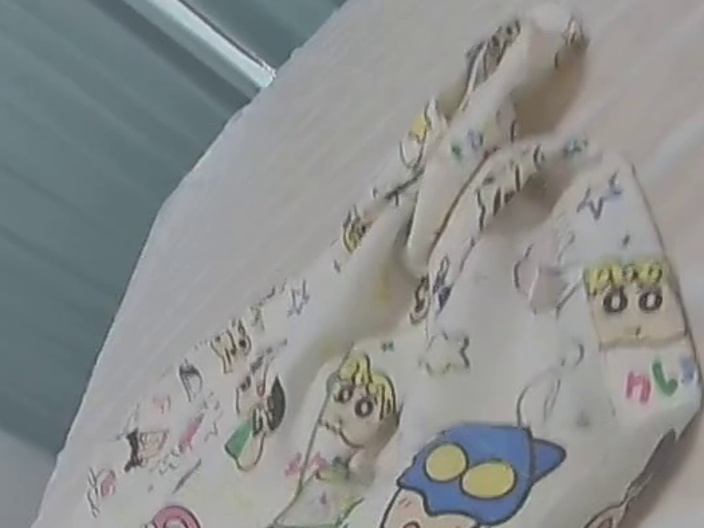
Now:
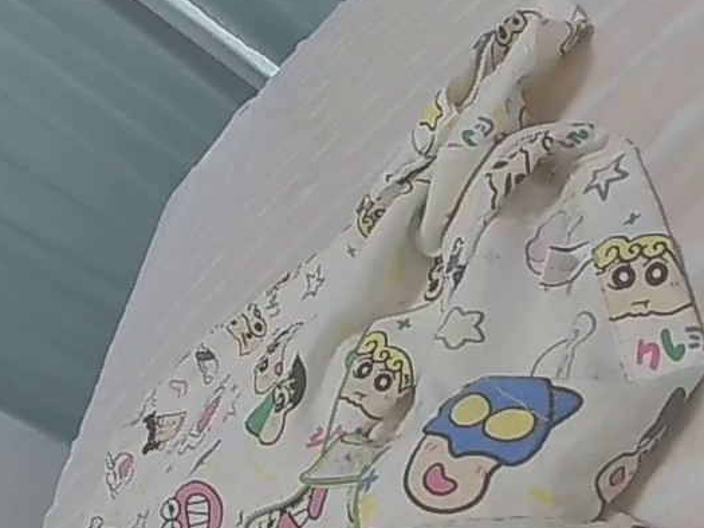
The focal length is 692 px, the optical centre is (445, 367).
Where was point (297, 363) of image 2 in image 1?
[277, 385]
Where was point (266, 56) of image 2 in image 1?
[260, 65]
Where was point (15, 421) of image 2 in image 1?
[1, 433]
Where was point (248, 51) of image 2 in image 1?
[242, 60]
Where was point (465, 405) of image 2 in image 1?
[441, 456]
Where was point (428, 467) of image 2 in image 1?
[403, 525]
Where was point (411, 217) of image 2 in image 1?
[397, 234]
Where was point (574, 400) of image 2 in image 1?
[556, 453]
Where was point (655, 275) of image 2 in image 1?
[648, 301]
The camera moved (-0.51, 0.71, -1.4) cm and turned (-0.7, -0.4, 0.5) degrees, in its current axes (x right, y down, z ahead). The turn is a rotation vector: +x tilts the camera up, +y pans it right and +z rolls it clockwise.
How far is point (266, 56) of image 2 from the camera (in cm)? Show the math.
Match in image 1: (260, 65)
Lens distortion: too large to triangulate
Estimated depth ≈ 155.0 cm
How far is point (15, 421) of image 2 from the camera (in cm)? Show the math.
Match in image 1: (1, 433)
Lens distortion: too large to triangulate
Estimated depth ≈ 225.7 cm
